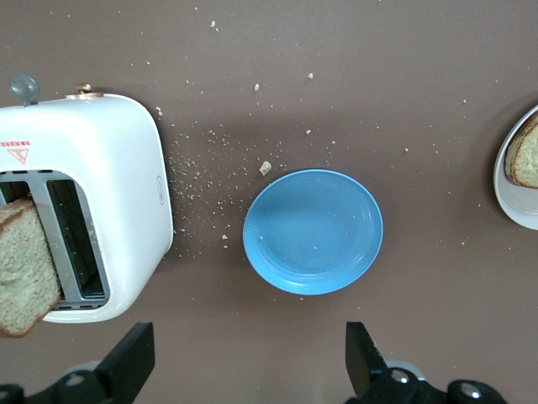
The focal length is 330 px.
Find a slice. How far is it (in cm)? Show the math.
Location: (24, 269)
Edges: (30, 200), (30, 329)
Size in pixels = 329 − 200 = 129 px
True size ≈ 11.8 cm
Distance = focal length × true size ÷ size in pixels = 330 × 11.8 ÷ 129 = 30.2 cm
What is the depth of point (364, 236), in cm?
47.4
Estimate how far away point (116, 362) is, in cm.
11.5
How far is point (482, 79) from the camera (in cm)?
40.5
